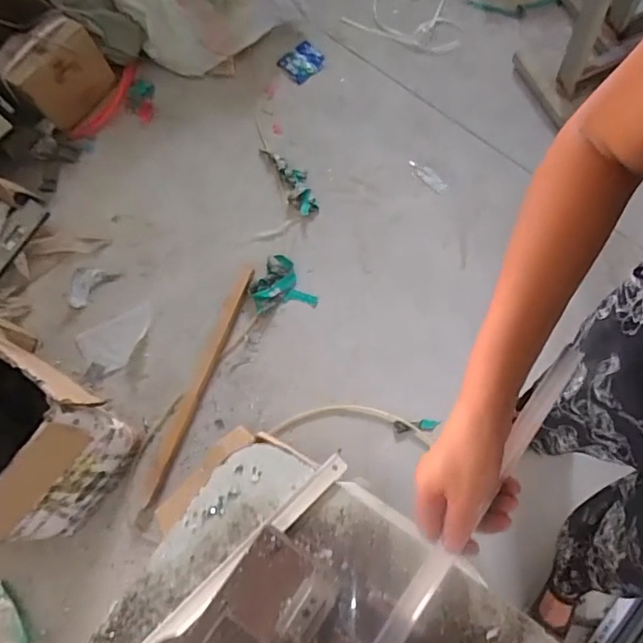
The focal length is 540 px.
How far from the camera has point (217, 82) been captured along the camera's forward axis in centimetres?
183.4

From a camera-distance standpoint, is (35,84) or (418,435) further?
(35,84)

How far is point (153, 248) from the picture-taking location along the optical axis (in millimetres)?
1680

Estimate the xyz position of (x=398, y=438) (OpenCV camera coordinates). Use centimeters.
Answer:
(20.7, 30.2, 135.0)

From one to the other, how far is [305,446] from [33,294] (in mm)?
884

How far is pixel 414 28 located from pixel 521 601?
5.808 ft

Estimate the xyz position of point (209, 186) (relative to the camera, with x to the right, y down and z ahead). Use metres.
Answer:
(-0.320, -0.409, 1.751)

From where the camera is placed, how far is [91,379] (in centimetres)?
159.3

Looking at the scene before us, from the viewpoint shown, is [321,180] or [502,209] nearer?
[502,209]

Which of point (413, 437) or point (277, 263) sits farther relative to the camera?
point (277, 263)

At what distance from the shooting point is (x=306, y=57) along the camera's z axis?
1778 mm

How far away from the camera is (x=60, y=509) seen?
52.90 inches

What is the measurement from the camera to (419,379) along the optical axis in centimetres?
145.8

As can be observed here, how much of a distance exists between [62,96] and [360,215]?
916 millimetres

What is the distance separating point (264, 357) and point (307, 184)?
0.531 metres

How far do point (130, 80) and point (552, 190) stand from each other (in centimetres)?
174.0

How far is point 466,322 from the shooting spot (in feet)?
4.801

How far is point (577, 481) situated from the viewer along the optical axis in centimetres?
127.7

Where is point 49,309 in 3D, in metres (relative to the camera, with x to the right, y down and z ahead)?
(-0.724, -0.028, 1.643)

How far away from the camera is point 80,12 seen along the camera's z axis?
170.5 centimetres

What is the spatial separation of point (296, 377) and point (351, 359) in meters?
0.158
